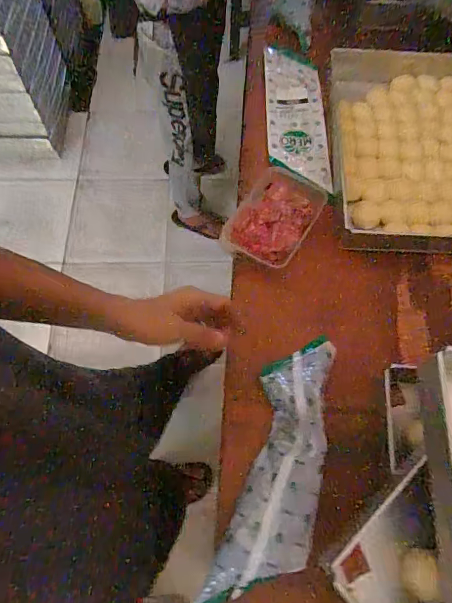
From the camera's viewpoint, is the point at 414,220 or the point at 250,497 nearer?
the point at 250,497

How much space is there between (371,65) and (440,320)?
0.500 metres

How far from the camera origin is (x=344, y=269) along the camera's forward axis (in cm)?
62.8

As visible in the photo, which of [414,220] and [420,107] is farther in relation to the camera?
[420,107]

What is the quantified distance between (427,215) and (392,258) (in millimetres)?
114

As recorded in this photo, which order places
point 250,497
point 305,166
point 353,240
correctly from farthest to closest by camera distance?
point 305,166 > point 353,240 > point 250,497

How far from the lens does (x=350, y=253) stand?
0.620 meters

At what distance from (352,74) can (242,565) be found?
32.13 inches

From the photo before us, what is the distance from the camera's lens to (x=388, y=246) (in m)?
0.607

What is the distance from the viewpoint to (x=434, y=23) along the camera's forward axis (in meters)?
0.751

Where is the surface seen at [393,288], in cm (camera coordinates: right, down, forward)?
(26.2, -2.2, 61.9)

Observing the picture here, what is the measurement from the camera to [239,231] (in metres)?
0.631

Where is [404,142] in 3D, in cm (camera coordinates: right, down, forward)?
(32.4, -29.1, 69.8)

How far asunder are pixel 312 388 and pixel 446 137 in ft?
1.756

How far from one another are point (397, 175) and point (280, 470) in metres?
0.514

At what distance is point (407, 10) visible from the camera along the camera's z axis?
2.453ft

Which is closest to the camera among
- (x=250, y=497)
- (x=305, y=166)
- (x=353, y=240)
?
(x=250, y=497)

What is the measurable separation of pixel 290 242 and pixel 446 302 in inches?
10.08

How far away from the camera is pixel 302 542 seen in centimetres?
48.1

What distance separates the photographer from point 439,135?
0.704m

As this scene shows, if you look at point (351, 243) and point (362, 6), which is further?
point (362, 6)

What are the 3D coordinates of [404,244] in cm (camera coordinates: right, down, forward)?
(27.4, -8.9, 60.1)

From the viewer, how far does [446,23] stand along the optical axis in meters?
0.748
